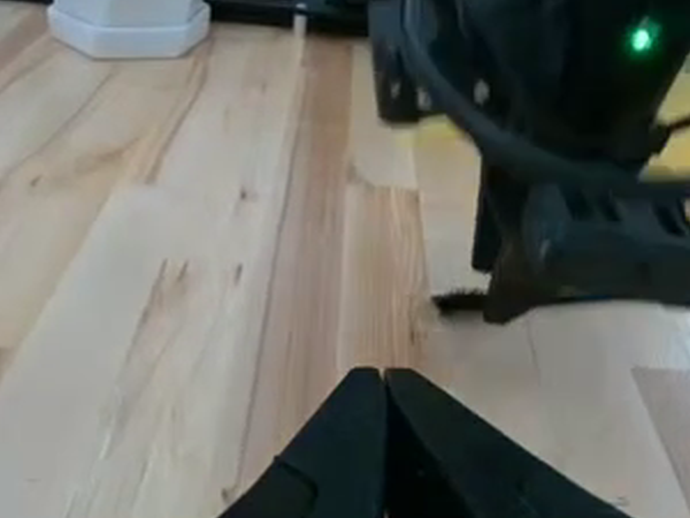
Q1. Depth of pixel (454, 272) from the viewer (centimetres)? No need to be exact. Digits only.
A1. 39

Q2. Depth of pixel (645, 417) from the viewer (centimetres)? No need to be exact. Digits only.
A2. 31

Q3. Depth of pixel (221, 371) from the viewer (centimetres)? No need to be exact. Digits only.
A3. 31

Q4. Depth of pixel (553, 328) from the viewer (centimetres)? No need to be exact. Digits only.
A4. 36

Q5. Depth of pixel (541, 436) from the viewer (centimetres)? No need to be exact. Digits only.
A5. 30

Q6. Depth of pixel (403, 461) from the viewer (centimetres)? No need to be exact. Digits only.
A6. 9

Q7. How far back from the lens is pixel (617, 427) (centimetres)? No need to be exact. Digits only.
A7. 30

Q8. Between pixel (617, 427) and pixel (454, 272), how far is it (centimetres)? No need to be exact. Digits only.
A8. 12

